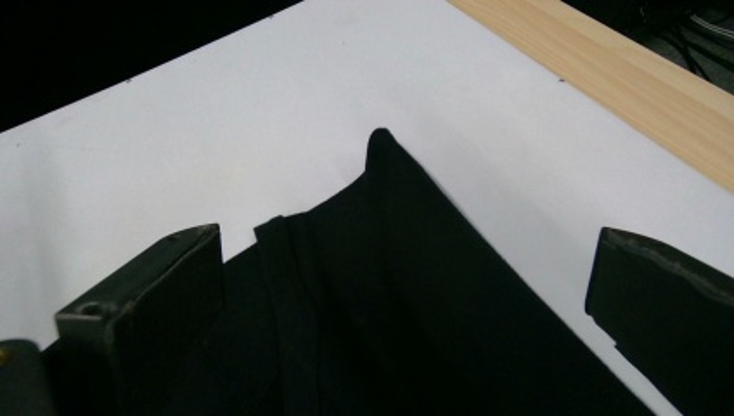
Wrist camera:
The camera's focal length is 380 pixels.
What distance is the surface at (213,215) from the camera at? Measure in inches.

Roughly 8.7 inches

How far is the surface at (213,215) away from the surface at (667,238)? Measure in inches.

Roughly 9.5 inches

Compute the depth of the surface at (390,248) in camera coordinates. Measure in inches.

Roughly 7.5 inches

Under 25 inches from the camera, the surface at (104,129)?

Yes

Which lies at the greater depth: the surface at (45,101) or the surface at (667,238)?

The surface at (45,101)

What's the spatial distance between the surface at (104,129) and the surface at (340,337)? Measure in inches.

Roughly 9.2 inches

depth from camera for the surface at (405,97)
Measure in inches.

Roughly 10.0 inches

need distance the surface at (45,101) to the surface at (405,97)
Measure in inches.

Roughly 12.2 inches

